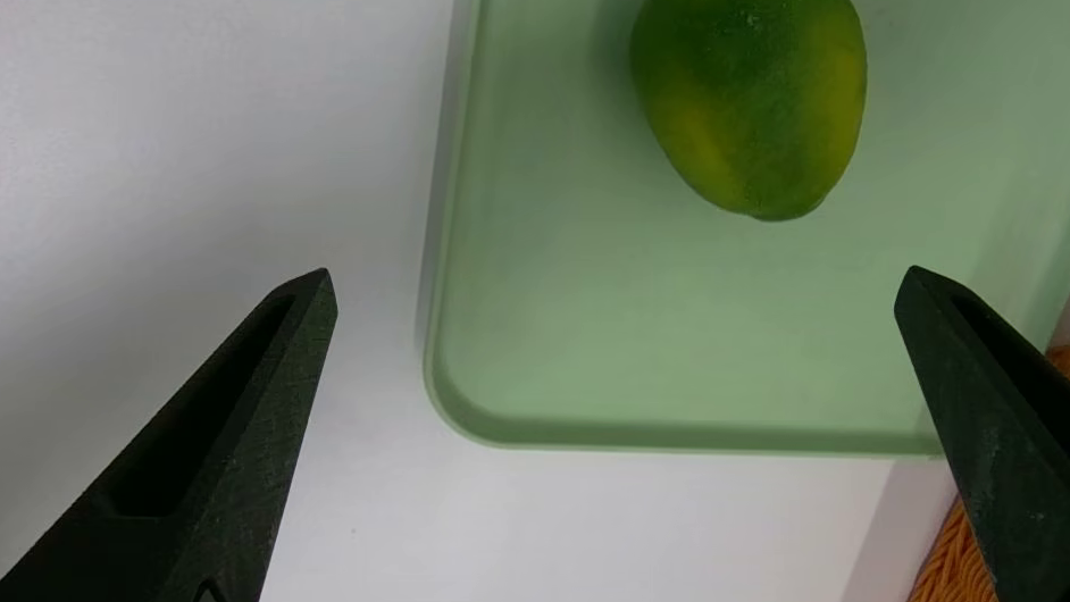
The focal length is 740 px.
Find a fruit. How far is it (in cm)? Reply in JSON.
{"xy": [749, 50], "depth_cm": 19.2}
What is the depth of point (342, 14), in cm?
21.8
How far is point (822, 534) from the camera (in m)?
0.347
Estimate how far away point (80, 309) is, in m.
0.230
